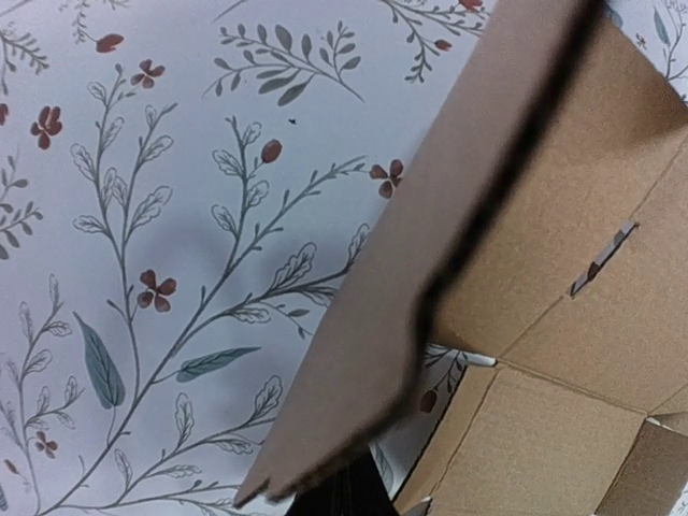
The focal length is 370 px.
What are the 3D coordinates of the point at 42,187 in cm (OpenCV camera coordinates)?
(-10.9, -2.4, 10.2)

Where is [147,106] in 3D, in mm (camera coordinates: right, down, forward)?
(-66, -50, 107)

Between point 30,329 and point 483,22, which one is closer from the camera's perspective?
point 30,329

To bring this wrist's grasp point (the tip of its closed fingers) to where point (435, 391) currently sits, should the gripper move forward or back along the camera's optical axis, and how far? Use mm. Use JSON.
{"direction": "forward", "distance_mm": 22}

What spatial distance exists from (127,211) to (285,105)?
0.062 meters

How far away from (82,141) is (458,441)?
0.566 feet

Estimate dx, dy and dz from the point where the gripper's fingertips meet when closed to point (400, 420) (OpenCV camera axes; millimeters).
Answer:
(20, 4, 21)

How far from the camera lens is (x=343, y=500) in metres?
0.061

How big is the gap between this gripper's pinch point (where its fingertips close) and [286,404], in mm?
24

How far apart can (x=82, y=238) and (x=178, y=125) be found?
0.051 meters

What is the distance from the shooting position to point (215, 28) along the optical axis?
109mm

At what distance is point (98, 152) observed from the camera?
104 millimetres

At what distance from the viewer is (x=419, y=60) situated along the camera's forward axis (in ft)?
0.383

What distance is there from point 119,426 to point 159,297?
52mm

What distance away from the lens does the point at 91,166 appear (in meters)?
0.104

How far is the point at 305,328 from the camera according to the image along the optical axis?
0.112 m

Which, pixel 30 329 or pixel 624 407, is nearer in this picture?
pixel 30 329

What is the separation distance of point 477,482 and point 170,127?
17.0 cm

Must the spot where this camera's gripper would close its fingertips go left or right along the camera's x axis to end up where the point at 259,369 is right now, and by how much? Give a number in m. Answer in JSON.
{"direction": "left", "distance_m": 0.026}

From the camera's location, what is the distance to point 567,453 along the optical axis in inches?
4.70

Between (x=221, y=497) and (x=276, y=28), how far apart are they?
168mm

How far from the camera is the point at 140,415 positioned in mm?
104

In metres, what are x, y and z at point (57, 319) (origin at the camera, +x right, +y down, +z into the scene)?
(-0.101, 0.024, 0.102)

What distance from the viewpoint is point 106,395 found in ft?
0.339
